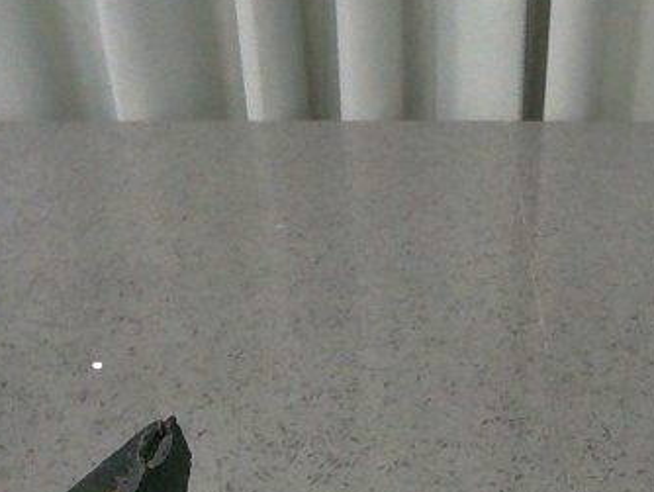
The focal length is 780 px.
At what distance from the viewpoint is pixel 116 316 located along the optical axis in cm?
42.6

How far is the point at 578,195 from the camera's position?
53.1 cm

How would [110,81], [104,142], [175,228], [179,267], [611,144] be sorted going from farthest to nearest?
1. [110,81]
2. [104,142]
3. [611,144]
4. [175,228]
5. [179,267]

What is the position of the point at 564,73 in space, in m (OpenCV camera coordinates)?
(0.207, -0.150, 0.664)

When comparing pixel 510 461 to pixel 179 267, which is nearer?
pixel 510 461

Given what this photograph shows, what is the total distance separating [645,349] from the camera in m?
0.371

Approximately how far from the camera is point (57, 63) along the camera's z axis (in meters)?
0.744

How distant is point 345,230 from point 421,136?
177 mm

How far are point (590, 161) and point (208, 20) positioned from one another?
360 millimetres

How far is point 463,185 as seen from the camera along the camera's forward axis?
1.812 feet

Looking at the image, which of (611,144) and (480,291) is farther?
(611,144)

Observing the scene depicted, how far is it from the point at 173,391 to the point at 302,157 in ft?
0.921

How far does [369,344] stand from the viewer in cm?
39.1

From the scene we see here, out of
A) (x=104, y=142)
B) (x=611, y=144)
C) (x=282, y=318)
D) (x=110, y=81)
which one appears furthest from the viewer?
(x=110, y=81)

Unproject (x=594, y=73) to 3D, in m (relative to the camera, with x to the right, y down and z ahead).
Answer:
(0.234, -0.151, 0.663)

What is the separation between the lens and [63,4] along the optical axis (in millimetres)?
724

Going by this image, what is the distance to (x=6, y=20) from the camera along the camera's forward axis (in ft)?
2.335

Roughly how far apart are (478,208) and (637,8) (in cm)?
27.8

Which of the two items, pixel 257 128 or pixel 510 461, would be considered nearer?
pixel 510 461

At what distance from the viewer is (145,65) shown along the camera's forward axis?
27.64 inches

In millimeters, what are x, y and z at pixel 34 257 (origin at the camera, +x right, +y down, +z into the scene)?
(-174, 7, 489)

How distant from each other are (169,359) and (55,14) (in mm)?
457

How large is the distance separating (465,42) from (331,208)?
0.238m
